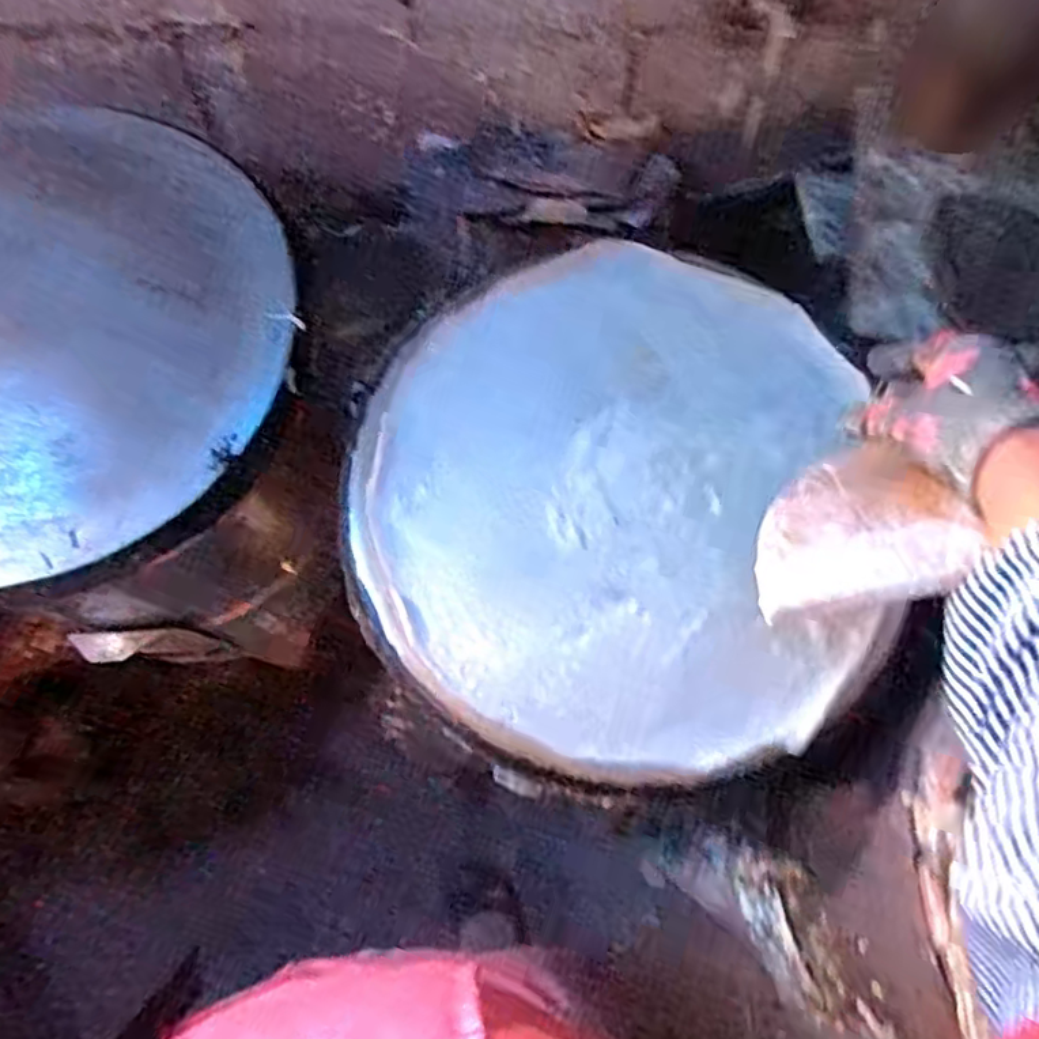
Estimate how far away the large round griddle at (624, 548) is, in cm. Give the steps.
Opposite edges: (349, 605), (907, 609)
True size ≈ 37.2 cm
Apparent size = √((907 - 349)² + (609 - 605)²) = 558 px
Focal length ≈ 790 px
Depth = focal length × true size / apparent size = 790 × 37.2 / 558 = 52.7 cm
